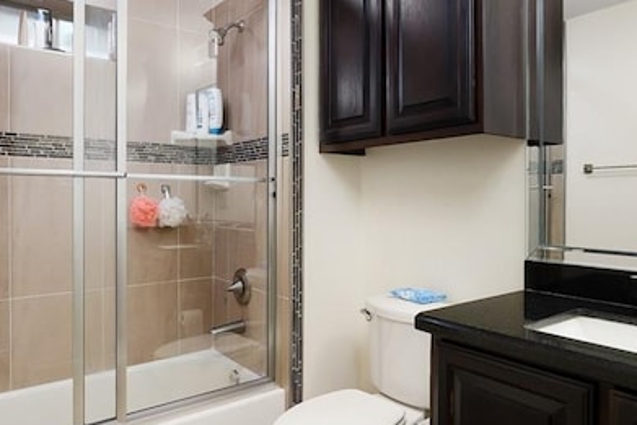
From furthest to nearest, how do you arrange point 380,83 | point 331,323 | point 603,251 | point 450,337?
point 331,323, point 380,83, point 603,251, point 450,337

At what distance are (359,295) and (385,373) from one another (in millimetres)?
550

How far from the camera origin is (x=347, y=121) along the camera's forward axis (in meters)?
1.91

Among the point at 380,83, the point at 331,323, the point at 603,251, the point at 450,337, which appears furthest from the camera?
the point at 331,323

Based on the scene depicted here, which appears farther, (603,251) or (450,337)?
(603,251)

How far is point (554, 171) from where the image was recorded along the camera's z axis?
4.89ft

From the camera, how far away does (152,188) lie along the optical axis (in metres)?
2.19

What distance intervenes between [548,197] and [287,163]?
1.06 metres

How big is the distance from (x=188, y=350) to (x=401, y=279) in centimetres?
108

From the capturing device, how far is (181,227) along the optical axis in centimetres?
233

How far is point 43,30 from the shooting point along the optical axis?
219 cm

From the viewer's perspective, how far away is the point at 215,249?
2.39 meters

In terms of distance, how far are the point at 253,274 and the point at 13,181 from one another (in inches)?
40.9

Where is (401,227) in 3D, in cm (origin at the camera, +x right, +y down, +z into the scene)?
(37, 6, 206)

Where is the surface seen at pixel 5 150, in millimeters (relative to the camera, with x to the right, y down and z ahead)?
(-1336, -266, 2144)

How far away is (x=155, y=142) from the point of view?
2274mm

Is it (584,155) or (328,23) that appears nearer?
(584,155)

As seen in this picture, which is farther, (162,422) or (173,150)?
(173,150)

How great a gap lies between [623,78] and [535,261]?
0.61 m

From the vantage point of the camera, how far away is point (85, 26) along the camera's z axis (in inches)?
74.5

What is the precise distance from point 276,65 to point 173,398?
1.47 m

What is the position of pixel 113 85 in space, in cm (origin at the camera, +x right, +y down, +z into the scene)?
(-77, -48, 187)

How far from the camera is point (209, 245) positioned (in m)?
2.40
